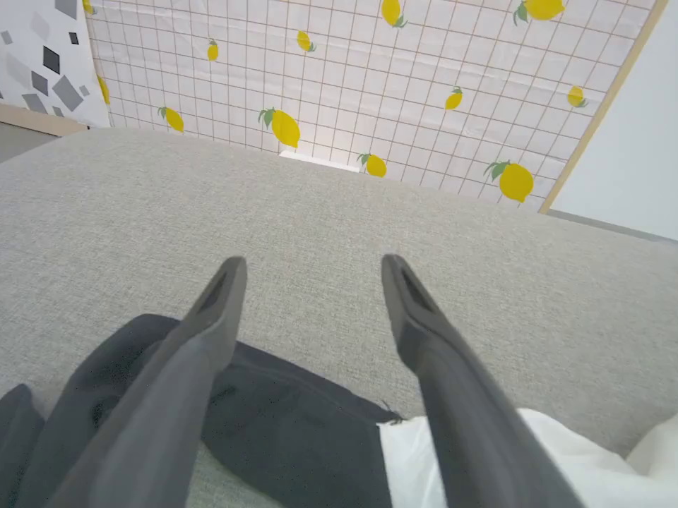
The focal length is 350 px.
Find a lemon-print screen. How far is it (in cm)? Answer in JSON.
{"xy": [345, 70], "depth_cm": 77.7}
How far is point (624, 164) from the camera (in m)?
0.852
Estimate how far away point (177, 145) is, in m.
0.421
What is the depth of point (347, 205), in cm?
33.3
